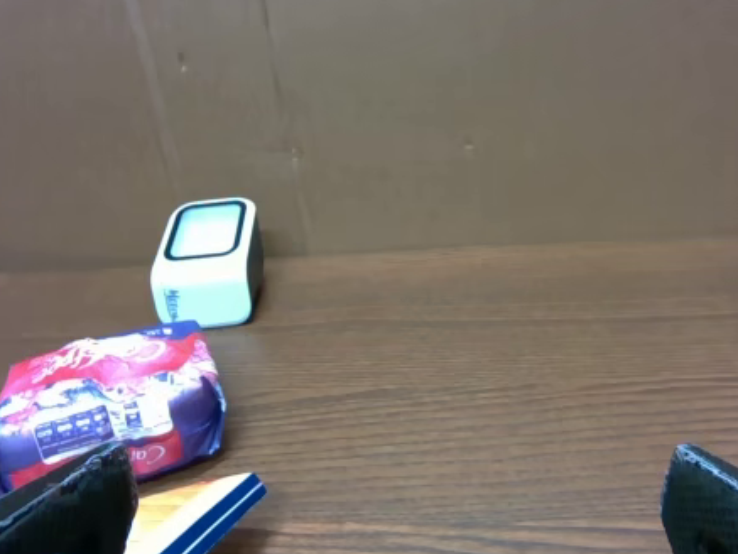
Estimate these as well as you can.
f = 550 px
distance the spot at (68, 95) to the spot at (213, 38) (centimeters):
18
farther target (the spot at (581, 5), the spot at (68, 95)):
spot at (68, 95)
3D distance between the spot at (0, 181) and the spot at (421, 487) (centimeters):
63
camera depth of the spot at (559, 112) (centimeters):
55
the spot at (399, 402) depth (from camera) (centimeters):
39
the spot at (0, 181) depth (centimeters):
67
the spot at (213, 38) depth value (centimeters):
57
